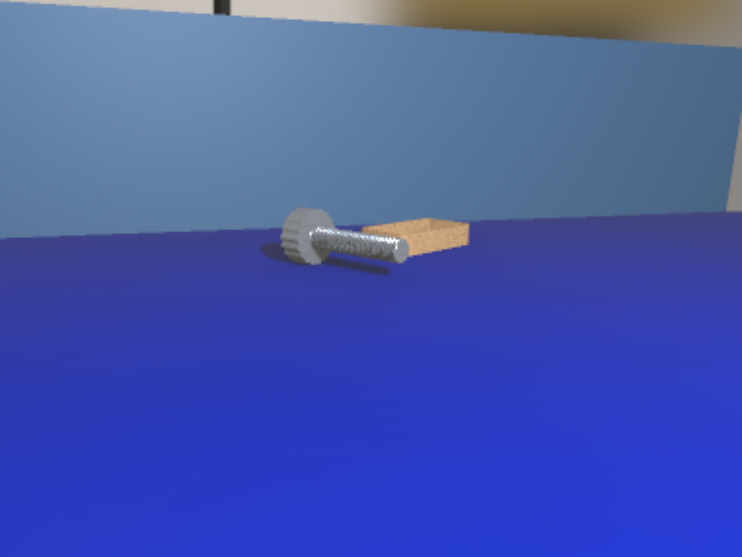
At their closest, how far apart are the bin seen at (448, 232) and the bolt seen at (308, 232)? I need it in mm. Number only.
58
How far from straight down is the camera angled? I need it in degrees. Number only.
77
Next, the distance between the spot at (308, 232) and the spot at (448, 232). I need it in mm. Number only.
164
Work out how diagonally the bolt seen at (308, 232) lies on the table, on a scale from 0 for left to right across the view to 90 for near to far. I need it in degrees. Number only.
39
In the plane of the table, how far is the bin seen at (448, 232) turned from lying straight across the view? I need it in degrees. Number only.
47
